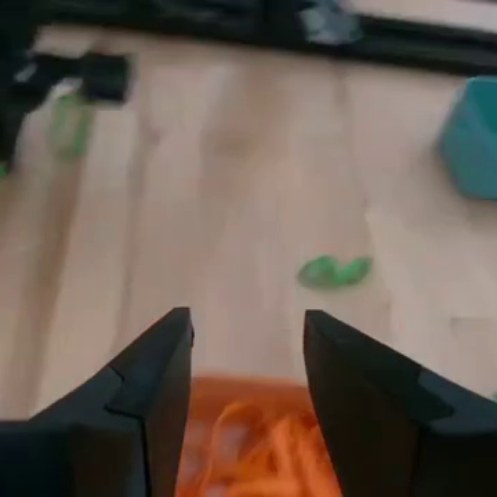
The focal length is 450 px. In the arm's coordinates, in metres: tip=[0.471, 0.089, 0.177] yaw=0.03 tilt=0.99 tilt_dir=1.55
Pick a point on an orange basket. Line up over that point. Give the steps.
Orange basket: pixel (253, 450)
Spot straight below the gripper: (200, 463)
Gap right in the picture: about 0.027 m
Gap up in the picture: about 0.004 m
Picture right, in the arm's axes = (cos(yaw), sin(yaw)) = (cos(0.03), sin(0.03)) = (1.000, 0.030)
Picture up, in the arm's axes = (-sin(yaw), cos(yaw)) = (-0.030, 1.000)
Move = gap right * picture right + gap up * picture up = 0.027 * (1.000, 0.030) + 0.004 * (-0.030, 1.000) = (0.027, 0.005) m
New position = tip + move = (0.471, 0.089) + (0.027, 0.005) = (0.498, 0.094) m
Length of the move = sqrt(0.027^2 + 0.005^2) = 0.027 m
Lined up before moving (within 0.02 m)? 0.027 >= 0.02, so no
